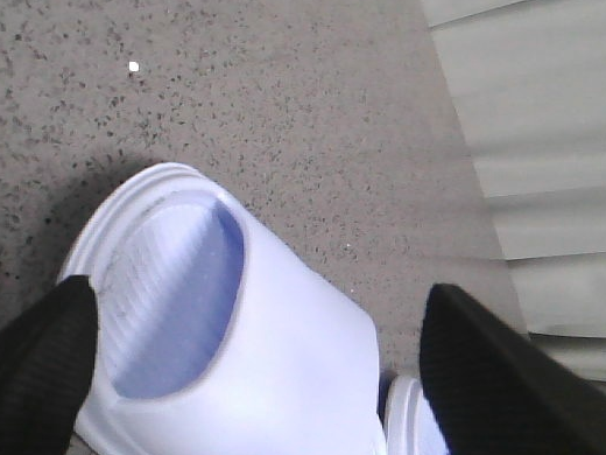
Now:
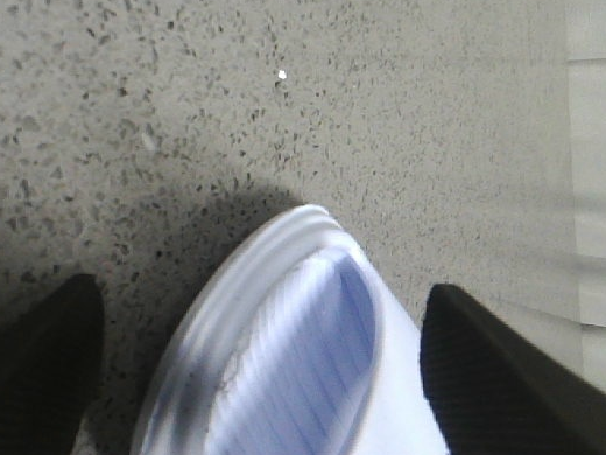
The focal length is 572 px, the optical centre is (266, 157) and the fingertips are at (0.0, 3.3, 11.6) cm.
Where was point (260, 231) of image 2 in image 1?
[124, 181]
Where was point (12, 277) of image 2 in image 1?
out of view
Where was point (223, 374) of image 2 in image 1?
[103, 282]
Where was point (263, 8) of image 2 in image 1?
[103, 15]
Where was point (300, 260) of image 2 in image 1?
[161, 200]
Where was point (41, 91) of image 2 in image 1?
out of view
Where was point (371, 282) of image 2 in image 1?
[239, 216]
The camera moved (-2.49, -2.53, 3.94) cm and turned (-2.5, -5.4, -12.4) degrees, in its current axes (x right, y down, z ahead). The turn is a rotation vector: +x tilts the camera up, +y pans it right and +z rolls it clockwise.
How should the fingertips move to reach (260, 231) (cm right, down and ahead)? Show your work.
Same point in image 1: (124, 181)
Lens distortion: small
With the camera's turn undone = (124, 181) rotated by (2.5, 5.4, 12.4) degrees = (181, 131)
Disparity in y = 131 - 231 = -100 px
Pixels from centre = 131 - 157 = -26 px
Depth = (focal length · move down - pixels from centre · move ahead) / disparity = (572 · (-2.53) - (-26) · 3.94) / (-100) = (-1447.16 - (-102.44)) / (-100) = -1344.72 / (-100) = 13.4 cm
Right of the camera = (x - centre x) · depth / focal length = (260 - 266) · 13.4 / 572 = -0.1 cm
Down from the camera = (y - centre y) · depth / focal length = (231 - 157) · 13.4 / 572 = 1.7 cm
From the fingertips = (right, down, depth) - fingertips = (-0.1, 1.7, 13.4) - (0.0, 3.3, 11.6) = (-0.1, -1.6, 1.8) cm
Between the fingers? no
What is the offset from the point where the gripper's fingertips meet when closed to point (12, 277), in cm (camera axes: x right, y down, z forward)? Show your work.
Same point in image 1: out of view, so can't triangulate
Depth by eye ≈ 11.3 cm
Right of the camera = (x - centre x) · depth / focal length = (12 - 266) · 11.3 / 572 = -5.0 cm
Down from the camera = (y - centre y) · depth / focal length = (277 - 157) · 11.3 / 572 = 2.4 cm
From the fingertips = (right, down, depth) - fingertips = (-5.0, 2.4, 11.3) - (0.0, 3.3, 11.6) = (-5.0, -0.9, -0.3) cm
Between the fingers? maybe
